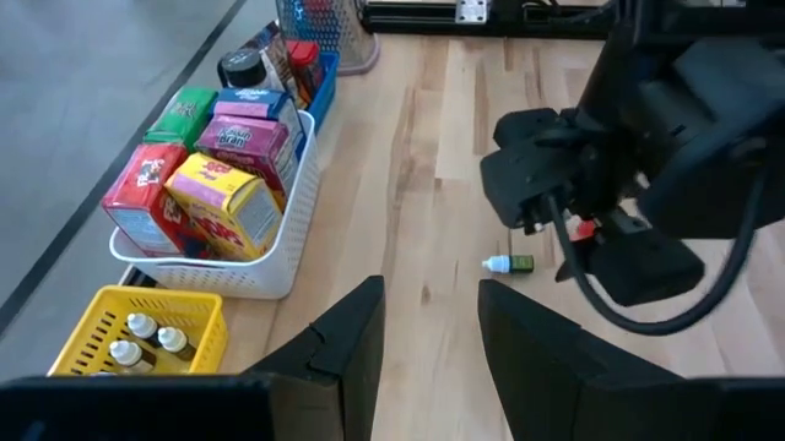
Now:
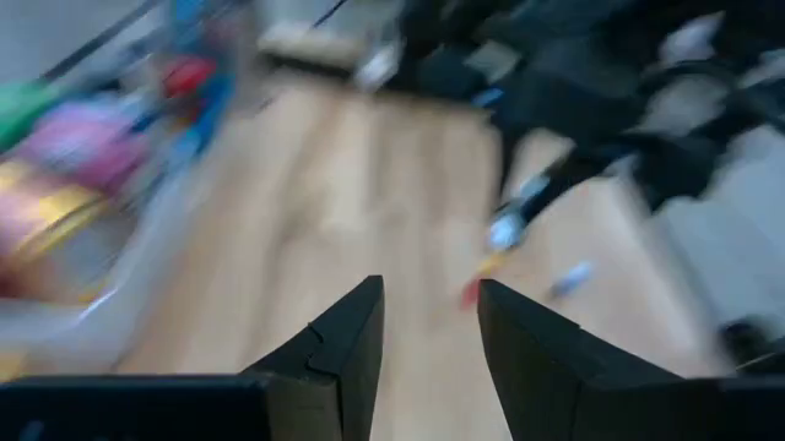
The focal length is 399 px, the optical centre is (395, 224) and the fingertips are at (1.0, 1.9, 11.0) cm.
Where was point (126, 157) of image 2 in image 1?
[270, 138]
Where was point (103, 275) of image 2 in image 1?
[268, 232]
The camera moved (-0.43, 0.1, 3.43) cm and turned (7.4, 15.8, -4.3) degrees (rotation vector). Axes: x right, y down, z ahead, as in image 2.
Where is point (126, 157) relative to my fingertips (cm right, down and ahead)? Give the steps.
In image 1: (270, 138)
Lens distortion: small, but the shift is too small to rely on once the turn is undone
Estimated depth: about 27.7 cm
Right of the camera: about -18.9 cm
Down from the camera: about -4.7 cm
Offset = (right, down, depth) - fingertips = (-18.9, -4.7, 27.7) - (1.0, 1.9, 11.0) = (-19.9, -6.6, 16.7) cm
Would closing now pinch that exact spot? no
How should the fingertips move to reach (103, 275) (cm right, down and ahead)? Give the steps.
In image 1: (268, 232)
Lens distortion: small, but the shift is too small to rely on once the turn is undone
Estimated depth: about 26.8 cm
Right of the camera: about -19.9 cm
Down from the camera: about 3.5 cm
Offset = (right, down, depth) - fingertips = (-19.9, 3.5, 26.8) - (1.0, 1.9, 11.0) = (-20.9, 1.6, 15.8) cm
Would closing now pinch that exact spot? no
